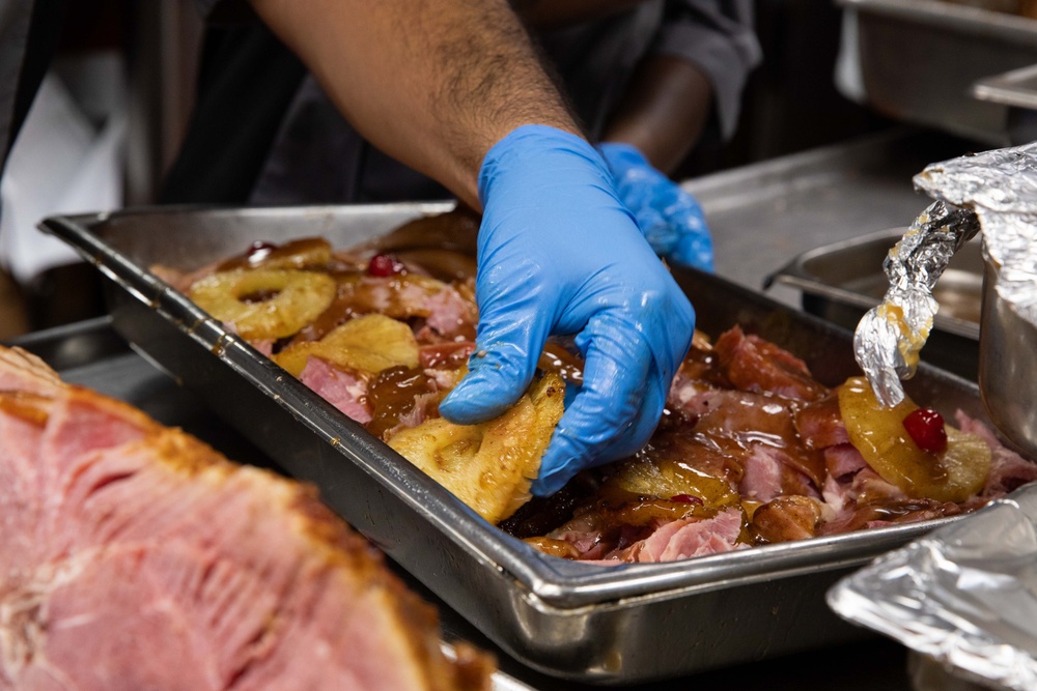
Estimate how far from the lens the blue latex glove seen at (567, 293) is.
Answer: 82.8 centimetres
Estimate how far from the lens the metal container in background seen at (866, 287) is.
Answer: 117.7 centimetres
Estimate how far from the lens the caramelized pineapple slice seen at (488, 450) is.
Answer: 79.4 centimetres
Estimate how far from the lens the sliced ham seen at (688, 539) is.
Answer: 76.6 centimetres
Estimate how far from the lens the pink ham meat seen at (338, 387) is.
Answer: 90.4 centimetres
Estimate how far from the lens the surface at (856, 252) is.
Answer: 116.8 centimetres
